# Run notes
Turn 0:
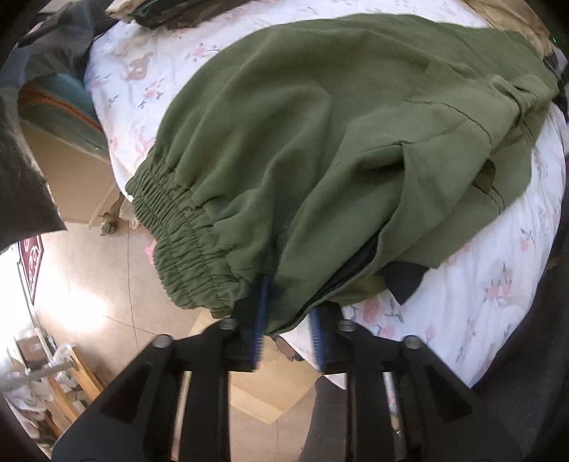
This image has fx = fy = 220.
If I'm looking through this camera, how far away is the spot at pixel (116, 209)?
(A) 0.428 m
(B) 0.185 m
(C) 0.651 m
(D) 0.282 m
(C)
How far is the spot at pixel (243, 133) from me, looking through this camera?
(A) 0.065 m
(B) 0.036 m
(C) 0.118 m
(C)
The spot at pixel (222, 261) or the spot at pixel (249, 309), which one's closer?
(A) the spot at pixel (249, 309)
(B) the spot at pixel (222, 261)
(A)
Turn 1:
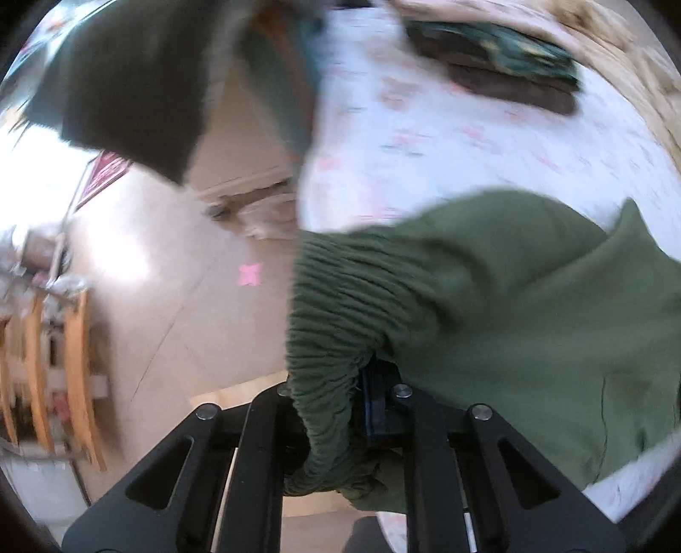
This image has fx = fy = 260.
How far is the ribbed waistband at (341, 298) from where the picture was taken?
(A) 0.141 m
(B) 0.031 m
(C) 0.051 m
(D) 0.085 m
(D)
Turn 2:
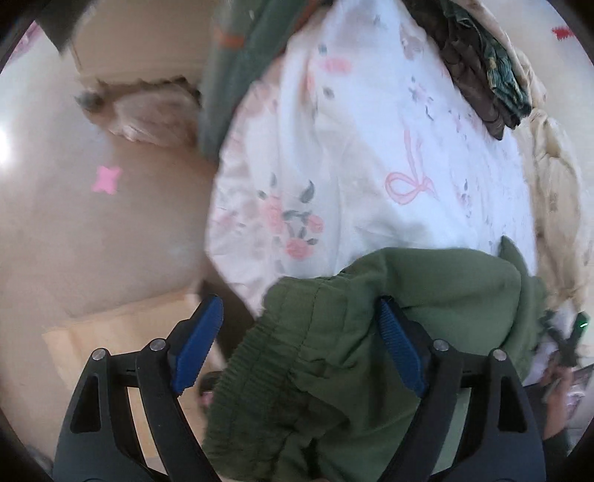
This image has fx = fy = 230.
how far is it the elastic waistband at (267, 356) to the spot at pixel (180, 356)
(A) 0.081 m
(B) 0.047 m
(B)
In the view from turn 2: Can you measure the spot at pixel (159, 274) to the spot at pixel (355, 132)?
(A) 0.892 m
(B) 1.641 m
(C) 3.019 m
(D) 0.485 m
(D)
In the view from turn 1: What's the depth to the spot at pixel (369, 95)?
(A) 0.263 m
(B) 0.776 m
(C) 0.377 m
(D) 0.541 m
(A)
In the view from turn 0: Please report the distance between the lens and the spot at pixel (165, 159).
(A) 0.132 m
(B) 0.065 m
(A)
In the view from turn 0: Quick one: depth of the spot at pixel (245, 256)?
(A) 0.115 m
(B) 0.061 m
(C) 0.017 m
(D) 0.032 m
(A)
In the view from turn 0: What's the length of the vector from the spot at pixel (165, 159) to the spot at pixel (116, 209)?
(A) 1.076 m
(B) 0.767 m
(B)
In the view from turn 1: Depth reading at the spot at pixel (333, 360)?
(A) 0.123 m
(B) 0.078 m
(B)
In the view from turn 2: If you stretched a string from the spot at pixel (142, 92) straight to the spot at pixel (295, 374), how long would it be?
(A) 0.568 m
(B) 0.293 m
(A)
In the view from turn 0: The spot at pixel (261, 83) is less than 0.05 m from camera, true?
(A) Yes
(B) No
(B)
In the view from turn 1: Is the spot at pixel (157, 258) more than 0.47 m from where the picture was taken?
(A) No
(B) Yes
(B)
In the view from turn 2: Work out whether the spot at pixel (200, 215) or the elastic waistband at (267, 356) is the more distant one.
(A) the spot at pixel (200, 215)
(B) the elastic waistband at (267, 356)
(A)
